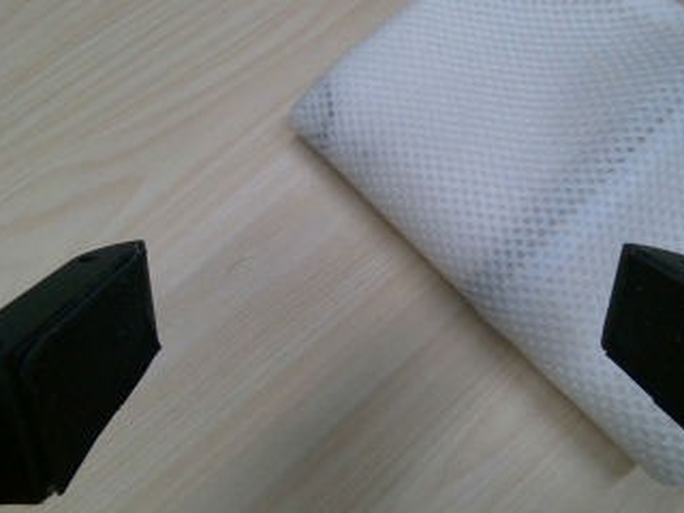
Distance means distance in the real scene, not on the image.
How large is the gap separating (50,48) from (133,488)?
203 mm

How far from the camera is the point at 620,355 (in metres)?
0.09

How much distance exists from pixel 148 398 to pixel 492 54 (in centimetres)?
19.8

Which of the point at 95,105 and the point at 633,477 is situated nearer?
the point at 633,477

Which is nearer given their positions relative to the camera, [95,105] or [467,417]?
[467,417]

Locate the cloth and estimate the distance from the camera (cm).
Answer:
[578, 161], 17.4 cm

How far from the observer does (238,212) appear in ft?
0.65

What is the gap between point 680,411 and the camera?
0.246 feet

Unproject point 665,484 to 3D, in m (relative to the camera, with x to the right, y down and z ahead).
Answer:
(0.108, 0.076, 0.153)

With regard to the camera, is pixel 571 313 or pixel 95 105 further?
pixel 95 105

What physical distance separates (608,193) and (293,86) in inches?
5.60

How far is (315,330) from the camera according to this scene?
0.18 m

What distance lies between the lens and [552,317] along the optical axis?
0.527ft

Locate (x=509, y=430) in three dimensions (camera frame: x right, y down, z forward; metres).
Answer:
(0.061, 0.063, 0.168)

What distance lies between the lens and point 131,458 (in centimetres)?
16.6

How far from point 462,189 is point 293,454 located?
0.380 ft

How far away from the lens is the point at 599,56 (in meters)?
0.19

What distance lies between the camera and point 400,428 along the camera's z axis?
170 mm
